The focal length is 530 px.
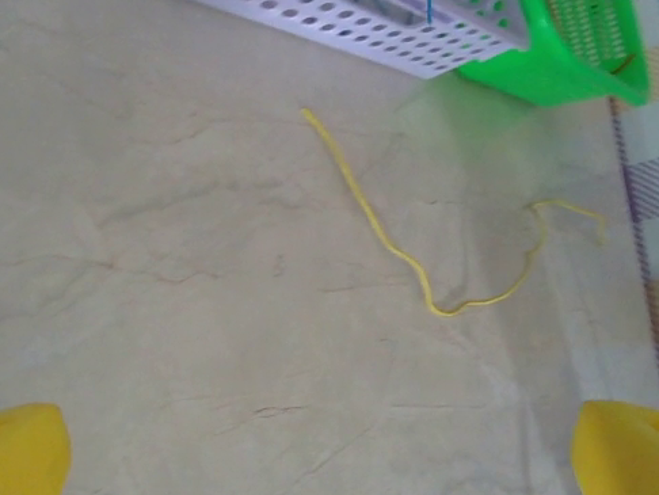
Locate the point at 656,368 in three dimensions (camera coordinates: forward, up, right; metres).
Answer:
(0.654, -0.146, 0.396)

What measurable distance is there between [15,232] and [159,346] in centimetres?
7.2

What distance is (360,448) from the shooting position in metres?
0.293

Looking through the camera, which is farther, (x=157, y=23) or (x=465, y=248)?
(x=465, y=248)

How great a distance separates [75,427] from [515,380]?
0.330m

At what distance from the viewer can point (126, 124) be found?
234 mm

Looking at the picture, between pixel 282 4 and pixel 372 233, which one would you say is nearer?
pixel 282 4

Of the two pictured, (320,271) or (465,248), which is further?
(465,248)

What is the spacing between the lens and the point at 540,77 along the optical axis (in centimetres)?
45.2

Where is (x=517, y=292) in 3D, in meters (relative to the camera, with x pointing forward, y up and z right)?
(0.452, -0.037, 0.157)

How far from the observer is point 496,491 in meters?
0.373

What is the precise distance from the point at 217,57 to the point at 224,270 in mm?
115

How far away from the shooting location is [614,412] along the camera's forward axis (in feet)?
0.277

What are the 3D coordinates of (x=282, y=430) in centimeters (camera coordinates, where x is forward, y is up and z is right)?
(26.0, -8.9, -2.3)

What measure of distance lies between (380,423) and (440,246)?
0.453ft

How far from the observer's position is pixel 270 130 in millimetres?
294

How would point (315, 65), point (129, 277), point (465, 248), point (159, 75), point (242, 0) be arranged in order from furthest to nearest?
point (465, 248) → point (315, 65) → point (242, 0) → point (159, 75) → point (129, 277)

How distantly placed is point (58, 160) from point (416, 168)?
0.247 metres

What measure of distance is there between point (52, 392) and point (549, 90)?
0.464 meters

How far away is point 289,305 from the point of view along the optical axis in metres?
0.279

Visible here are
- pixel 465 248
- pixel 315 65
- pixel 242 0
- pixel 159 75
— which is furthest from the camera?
pixel 465 248

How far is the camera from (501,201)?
0.465m

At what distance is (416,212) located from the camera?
1.229 ft
